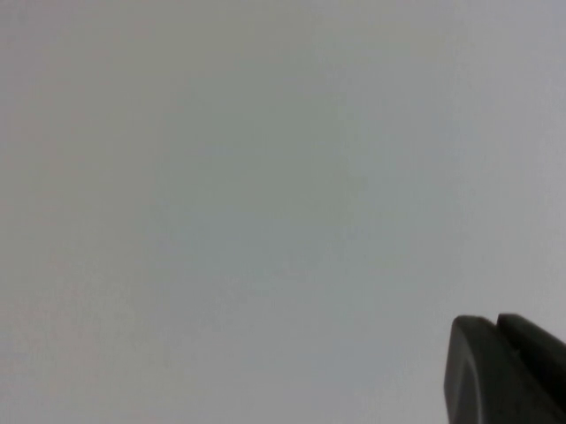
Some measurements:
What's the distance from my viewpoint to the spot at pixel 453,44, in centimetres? approximately 50.6 centimetres
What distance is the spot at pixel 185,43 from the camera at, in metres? approximately 0.506 metres
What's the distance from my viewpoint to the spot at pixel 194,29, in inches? approximately 19.9 inches
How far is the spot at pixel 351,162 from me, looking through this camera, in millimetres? approximately 509 millimetres
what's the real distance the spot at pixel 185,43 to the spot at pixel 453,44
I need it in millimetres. approximately 252 millimetres
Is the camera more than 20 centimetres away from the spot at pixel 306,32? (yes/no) yes
